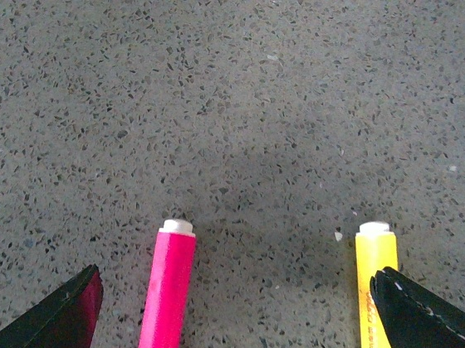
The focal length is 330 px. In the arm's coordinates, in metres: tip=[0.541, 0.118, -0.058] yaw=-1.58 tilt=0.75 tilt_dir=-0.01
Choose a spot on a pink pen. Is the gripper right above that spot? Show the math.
Pink pen: pixel (176, 239)
Where the gripper would land: (223, 277)
Gap right in the image: about -0.019 m
Gap up in the image: about 0.015 m
Image right, in the arm's axes = (cos(yaw), sin(yaw)) = (cos(-1.58), sin(-1.58)) = (-0.009, -1.000)
Image up, in the arm's axes = (-sin(yaw), cos(yaw)) = (1.000, -0.009)
Move = gap right * image right + gap up * image up = -0.019 * (-0.009, -1.000) + 0.015 * (1.000, -0.009) = (0.015, 0.019) m
New position = tip + move = (0.541, 0.118) + (0.015, 0.019) = (0.556, 0.137) m
Distance to move = sqrt(0.015^2 + 0.019^2) = 0.024 m
Lined up (within 0.02 m)? 0.024 >= 0.02, so no
